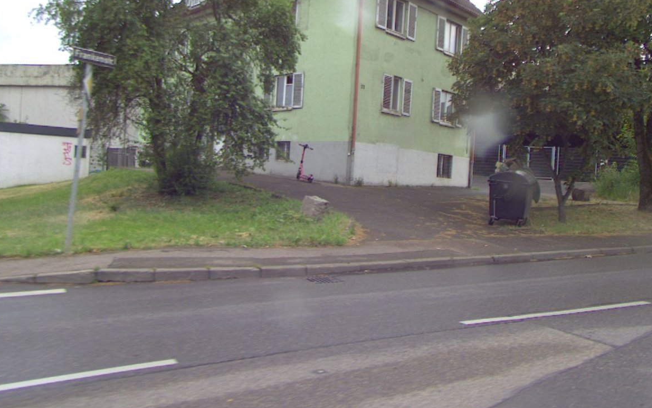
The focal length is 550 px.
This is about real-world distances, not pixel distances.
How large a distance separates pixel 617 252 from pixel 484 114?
20.8 feet

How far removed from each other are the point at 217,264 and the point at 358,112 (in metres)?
12.5

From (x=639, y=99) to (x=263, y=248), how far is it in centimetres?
920

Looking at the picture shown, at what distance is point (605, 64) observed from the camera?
12370 millimetres

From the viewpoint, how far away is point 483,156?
51.3 metres

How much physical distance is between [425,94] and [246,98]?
11.1 m

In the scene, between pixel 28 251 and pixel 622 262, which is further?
pixel 622 262

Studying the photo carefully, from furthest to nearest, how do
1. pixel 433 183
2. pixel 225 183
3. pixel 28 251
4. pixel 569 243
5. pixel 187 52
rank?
pixel 433 183, pixel 225 183, pixel 187 52, pixel 569 243, pixel 28 251

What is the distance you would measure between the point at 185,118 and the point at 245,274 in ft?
20.0

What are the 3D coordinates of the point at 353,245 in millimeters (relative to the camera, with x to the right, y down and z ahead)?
(506, 751, 10480)

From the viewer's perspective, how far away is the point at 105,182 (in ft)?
59.8

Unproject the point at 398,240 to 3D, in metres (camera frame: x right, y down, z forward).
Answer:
(1.46, 0.70, 11.30)

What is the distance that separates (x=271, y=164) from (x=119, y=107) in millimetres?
9366

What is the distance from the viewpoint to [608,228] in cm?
1492

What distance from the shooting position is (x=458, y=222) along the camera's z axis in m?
14.4

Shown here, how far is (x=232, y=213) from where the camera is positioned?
40.8 ft

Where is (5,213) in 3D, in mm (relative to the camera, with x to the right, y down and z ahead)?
(-7868, 225, 13186)

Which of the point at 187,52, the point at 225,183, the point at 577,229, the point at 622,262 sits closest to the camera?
the point at 622,262

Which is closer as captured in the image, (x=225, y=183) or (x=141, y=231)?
(x=141, y=231)

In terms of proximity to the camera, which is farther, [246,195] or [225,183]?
[225,183]

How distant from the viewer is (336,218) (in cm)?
1252

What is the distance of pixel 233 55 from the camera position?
1355 cm

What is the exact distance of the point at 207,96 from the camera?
42.3ft
